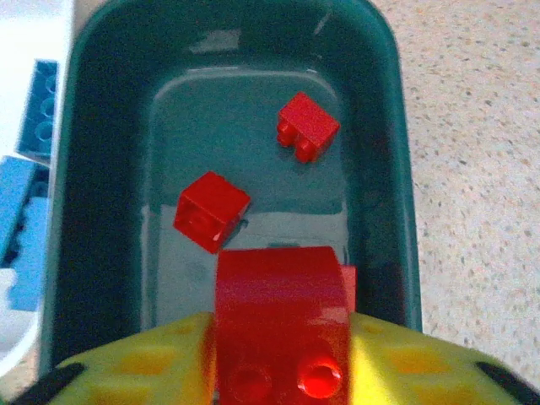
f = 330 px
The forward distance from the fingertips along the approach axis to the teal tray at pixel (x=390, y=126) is 89 millimetres.
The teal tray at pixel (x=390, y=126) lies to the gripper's right.
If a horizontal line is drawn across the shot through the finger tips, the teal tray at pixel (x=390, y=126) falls above it.
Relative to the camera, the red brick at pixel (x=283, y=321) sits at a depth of 79 millimetres.
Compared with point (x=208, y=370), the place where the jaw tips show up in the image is higher.
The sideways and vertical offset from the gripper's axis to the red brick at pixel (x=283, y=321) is 1 millimetre right and 13 millimetres up.
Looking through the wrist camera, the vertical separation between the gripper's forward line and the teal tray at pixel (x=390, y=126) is 37 millimetres up.
